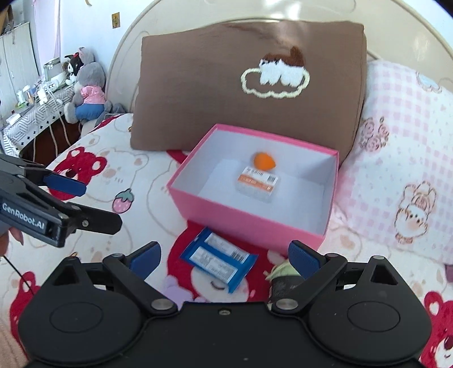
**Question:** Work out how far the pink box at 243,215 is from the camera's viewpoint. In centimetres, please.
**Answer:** 30.9 cm

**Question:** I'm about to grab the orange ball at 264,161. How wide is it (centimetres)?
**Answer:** 5.0 cm

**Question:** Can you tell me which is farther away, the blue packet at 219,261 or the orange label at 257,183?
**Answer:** The orange label

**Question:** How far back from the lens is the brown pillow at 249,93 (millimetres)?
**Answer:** 397 mm

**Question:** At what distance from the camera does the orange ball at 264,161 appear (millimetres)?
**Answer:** 443 mm

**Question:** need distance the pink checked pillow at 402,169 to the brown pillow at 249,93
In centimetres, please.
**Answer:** 34.5 cm

